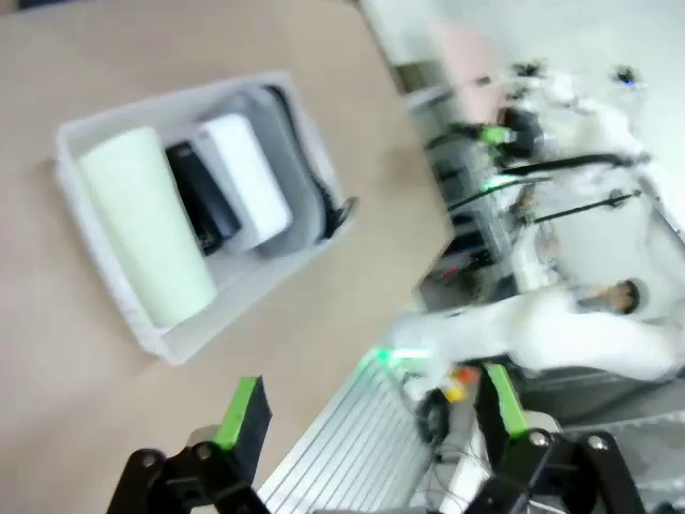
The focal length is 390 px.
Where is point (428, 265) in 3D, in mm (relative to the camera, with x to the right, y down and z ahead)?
(167, -24, 812)

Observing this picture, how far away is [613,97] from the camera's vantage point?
7.446 ft

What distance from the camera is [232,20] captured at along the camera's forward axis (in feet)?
1.547

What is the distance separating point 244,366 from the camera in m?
0.421

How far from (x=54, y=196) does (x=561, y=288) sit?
82.9 centimetres

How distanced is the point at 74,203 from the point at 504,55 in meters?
3.141

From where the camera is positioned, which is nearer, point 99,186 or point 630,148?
point 99,186

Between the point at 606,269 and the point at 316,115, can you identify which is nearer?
the point at 316,115

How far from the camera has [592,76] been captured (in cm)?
228.0

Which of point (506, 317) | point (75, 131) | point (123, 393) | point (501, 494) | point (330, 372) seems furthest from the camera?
point (506, 317)

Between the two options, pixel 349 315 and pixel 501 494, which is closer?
pixel 501 494

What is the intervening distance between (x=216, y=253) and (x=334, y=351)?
0.226m

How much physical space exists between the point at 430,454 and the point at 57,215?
967 millimetres

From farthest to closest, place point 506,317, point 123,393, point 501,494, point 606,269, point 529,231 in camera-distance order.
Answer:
point 606,269 > point 529,231 > point 506,317 > point 123,393 > point 501,494

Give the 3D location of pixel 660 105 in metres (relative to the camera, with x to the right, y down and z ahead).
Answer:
(2.403, -1.320, 2.082)

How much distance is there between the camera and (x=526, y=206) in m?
2.082

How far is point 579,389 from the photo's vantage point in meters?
2.604

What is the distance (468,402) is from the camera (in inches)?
39.62

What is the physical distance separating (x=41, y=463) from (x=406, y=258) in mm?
666

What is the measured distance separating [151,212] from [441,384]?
0.837 meters

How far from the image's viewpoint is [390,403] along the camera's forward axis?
0.840 metres

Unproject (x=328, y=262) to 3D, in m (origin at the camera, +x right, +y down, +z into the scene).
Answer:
(-0.033, -0.019, 0.565)

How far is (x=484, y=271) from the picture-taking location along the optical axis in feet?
6.630
